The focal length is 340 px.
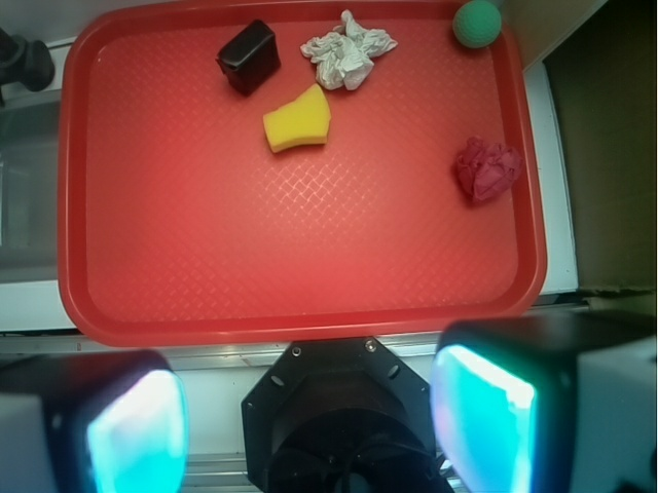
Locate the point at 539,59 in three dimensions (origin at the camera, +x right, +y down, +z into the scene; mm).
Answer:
(196, -166, 273)

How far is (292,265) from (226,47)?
0.180 metres

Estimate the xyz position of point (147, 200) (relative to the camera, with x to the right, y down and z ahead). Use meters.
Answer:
(-0.141, -0.044, 0.287)

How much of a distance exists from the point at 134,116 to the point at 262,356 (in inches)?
9.41

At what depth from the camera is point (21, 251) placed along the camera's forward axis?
0.284 meters

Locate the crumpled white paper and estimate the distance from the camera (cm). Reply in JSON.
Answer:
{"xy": [344, 50], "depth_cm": 26.2}

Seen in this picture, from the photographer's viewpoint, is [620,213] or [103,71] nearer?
[620,213]

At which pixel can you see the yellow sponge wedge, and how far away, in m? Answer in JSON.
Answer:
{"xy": [298, 121], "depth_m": 0.264}

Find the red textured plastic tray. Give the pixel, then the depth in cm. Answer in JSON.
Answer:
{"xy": [154, 257], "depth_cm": 28.3}

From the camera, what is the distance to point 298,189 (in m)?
0.290

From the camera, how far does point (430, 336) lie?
11.25 inches

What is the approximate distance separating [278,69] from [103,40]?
0.553 ft

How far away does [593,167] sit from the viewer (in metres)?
0.270

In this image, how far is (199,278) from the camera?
28.3 centimetres

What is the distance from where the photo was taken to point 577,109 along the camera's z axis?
0.921ft

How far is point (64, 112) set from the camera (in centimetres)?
28.1

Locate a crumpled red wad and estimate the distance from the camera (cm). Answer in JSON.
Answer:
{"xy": [487, 169], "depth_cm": 25.6}

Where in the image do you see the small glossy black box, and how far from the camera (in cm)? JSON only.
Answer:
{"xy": [249, 54], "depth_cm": 25.6}

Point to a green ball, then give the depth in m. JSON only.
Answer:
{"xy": [477, 24], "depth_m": 0.275}

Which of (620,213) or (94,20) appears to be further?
(94,20)

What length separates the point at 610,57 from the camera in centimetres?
23.8

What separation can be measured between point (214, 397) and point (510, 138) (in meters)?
0.342
